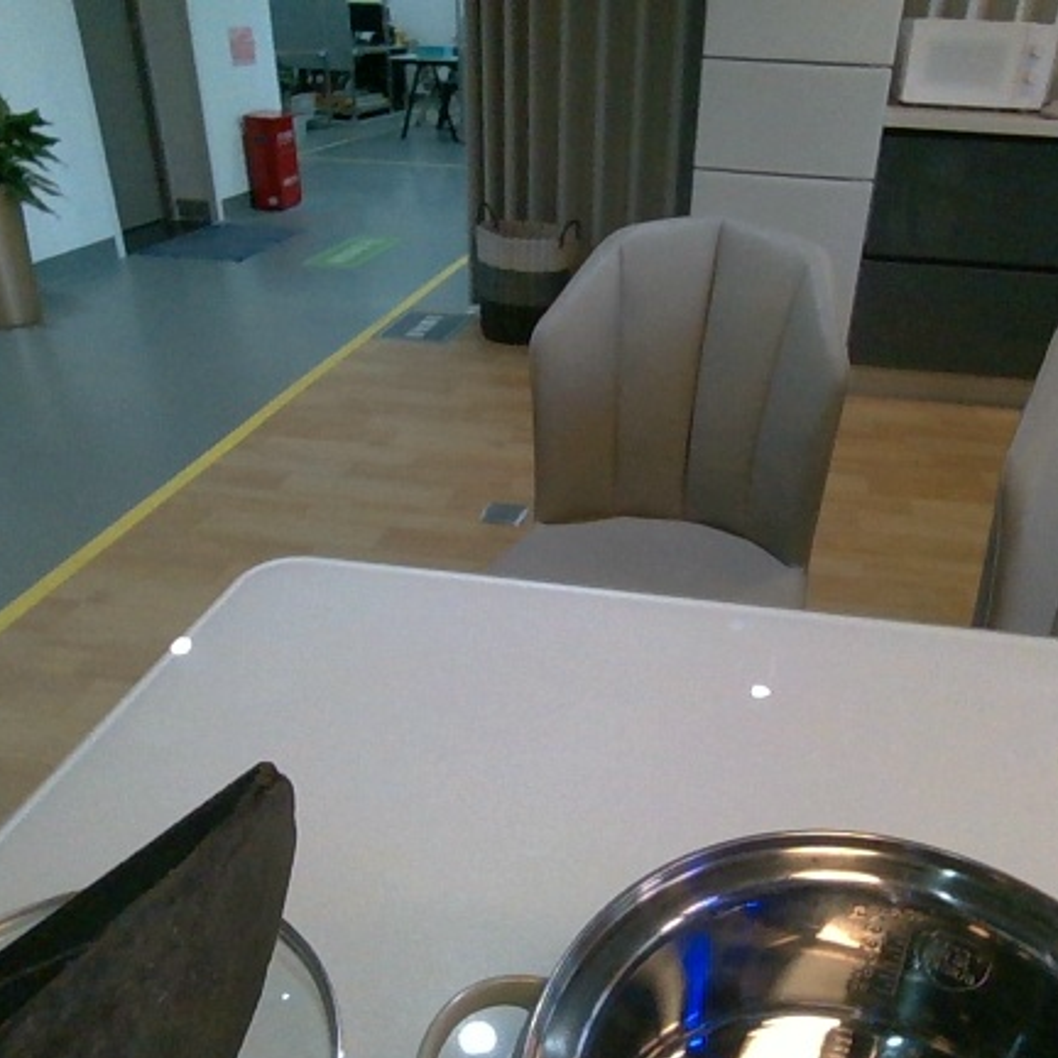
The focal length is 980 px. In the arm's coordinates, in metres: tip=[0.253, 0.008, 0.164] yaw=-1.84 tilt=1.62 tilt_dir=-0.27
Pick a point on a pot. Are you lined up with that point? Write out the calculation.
Pot: pixel (797, 1002)
Where the gripper would land if lowered straight down: below the image
Error right in the image ~ 0.076 m
Error up in the image ~ 0.189 m
Image right, in the arm's axes = (cos(yaw), sin(yaw)) = (cos(-1.84), sin(-1.84)) = (-0.266, -0.964)
Image up, in the arm's axes = (-sin(yaw), cos(yaw)) = (0.964, -0.266)
Move = error right * image right + error up * image up = 0.076 * (-0.266, -0.964) + 0.189 * (0.964, -0.266) = (0.162, -0.124) m
New position = tip + move = (0.253, 0.008) + (0.162, -0.124) = (0.415, -0.116) m
Distance to move = sqrt(0.162**2 + (-0.124)**2) = 0.204 m
Lined up (within 0.02 m)? 0.204 >= 0.02, so no
